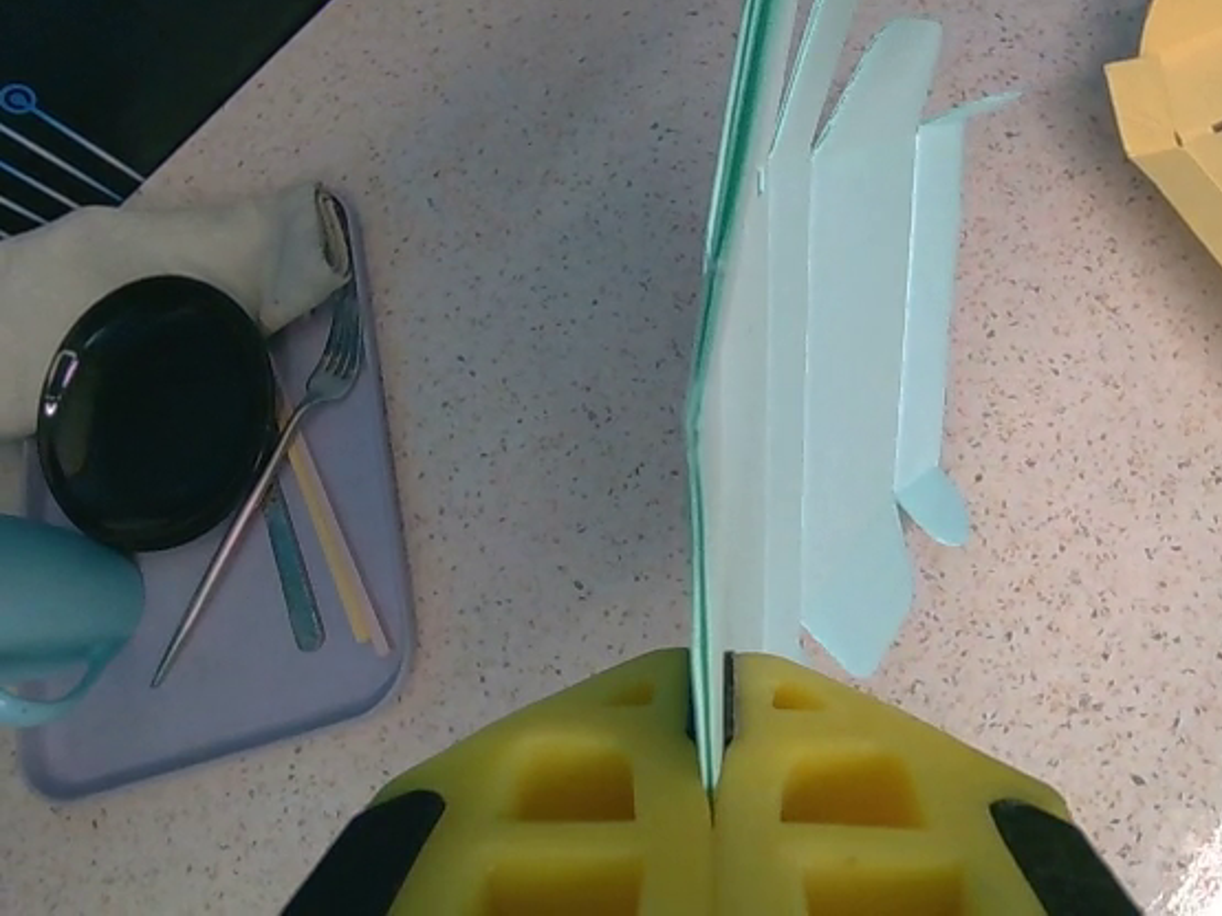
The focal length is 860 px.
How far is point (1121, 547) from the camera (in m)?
0.374
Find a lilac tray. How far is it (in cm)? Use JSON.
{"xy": [243, 690], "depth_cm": 43.1}
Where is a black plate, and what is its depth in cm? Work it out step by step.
Position in the image: (159, 386)
Endpoints: (94, 537), (217, 291)
Apparent span = √((217 - 94)² + (537 - 291)²) = 275 px
Actual span ≈ 14.6 cm
Distance = focal length × actual span / apparent span = 860 × 14.6 / 275 = 45.7 cm
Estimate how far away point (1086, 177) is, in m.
0.427
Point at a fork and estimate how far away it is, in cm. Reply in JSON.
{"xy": [335, 375], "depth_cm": 47.0}
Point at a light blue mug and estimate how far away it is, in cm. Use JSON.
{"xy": [71, 595], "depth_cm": 40.8}
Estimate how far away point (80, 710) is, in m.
0.444
